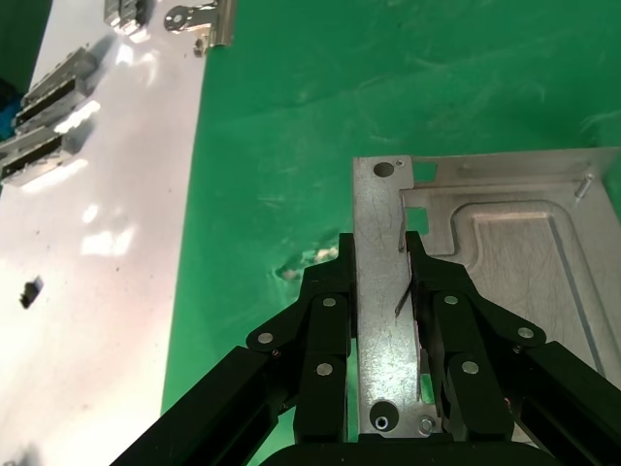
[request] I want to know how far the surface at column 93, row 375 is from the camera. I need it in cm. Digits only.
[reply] 45.9
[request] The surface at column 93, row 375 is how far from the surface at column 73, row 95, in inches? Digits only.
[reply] 15.3
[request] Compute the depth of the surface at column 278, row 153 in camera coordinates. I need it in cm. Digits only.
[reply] 27.0
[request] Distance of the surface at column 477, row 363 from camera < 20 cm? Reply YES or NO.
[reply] YES
